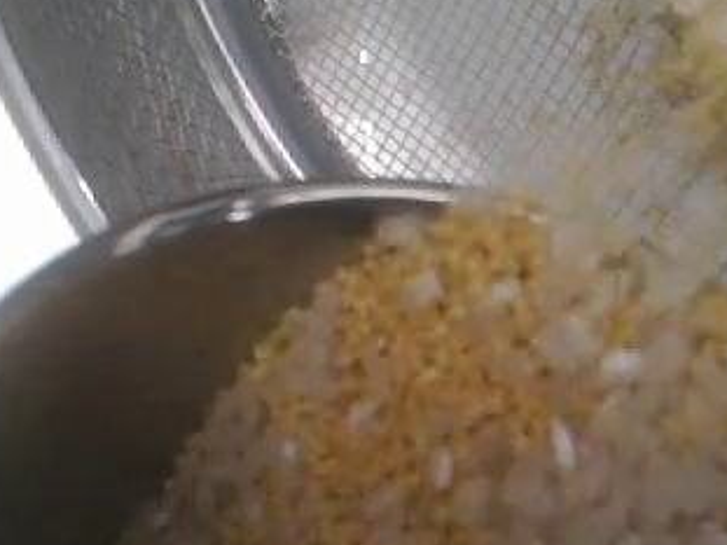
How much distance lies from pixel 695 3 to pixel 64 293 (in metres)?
0.09

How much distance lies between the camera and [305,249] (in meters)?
0.11

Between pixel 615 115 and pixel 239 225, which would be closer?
pixel 239 225

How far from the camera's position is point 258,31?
182 millimetres

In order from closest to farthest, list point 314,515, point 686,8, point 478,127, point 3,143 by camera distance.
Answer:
1. point 314,515
2. point 686,8
3. point 478,127
4. point 3,143

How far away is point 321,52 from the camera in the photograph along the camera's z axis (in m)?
0.18

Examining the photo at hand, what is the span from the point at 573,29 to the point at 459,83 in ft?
0.07

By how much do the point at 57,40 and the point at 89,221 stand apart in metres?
0.03

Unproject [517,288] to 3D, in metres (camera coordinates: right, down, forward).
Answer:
(0.014, 0.001, 0.104)

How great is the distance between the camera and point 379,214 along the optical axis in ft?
0.36

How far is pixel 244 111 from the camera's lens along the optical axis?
0.600ft

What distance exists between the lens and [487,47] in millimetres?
165

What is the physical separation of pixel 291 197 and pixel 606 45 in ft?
0.21

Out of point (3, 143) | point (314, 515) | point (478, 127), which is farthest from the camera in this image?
point (3, 143)

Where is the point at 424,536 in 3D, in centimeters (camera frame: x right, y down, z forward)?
(0.5, 2.2, 9.4)

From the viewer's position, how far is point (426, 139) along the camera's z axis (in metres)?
0.18

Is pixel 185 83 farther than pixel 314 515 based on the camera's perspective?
Yes

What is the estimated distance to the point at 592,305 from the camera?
0.333ft

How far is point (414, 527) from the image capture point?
0.10 m

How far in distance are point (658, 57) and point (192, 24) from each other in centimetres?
7.2

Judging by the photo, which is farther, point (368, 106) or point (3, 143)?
point (3, 143)

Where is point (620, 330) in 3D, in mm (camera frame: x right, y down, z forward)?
(22, 5, 100)
